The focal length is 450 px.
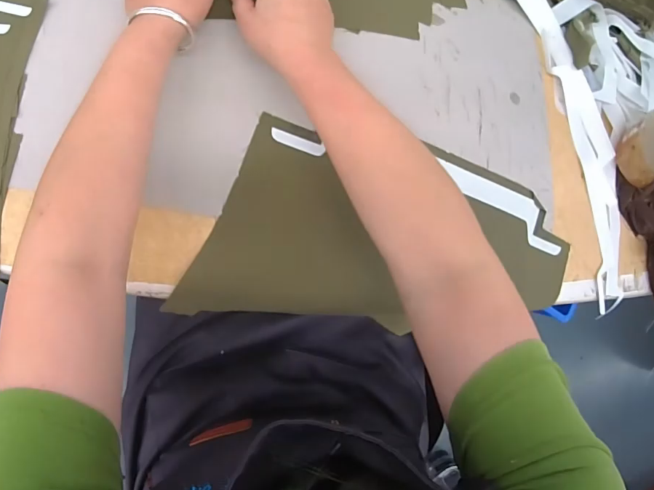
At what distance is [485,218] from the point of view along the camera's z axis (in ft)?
1.358

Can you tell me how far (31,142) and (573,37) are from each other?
23.19 inches

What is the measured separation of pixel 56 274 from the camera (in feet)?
0.690

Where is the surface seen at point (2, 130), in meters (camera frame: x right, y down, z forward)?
(-0.294, -0.098, 0.323)

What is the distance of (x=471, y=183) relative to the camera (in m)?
0.412

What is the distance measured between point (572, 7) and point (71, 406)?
1.922 ft

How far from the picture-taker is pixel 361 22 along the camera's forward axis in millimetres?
404

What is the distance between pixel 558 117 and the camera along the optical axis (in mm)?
449

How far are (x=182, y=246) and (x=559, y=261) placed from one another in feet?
1.242

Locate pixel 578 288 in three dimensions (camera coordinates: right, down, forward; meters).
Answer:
(0.281, 0.059, 0.441)

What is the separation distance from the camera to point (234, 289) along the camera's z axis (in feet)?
1.268

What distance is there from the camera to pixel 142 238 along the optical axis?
359 millimetres

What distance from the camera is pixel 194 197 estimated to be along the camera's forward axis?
1.204ft

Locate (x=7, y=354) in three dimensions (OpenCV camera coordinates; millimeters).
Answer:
(-163, 67, 191)

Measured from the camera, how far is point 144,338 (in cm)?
51.1
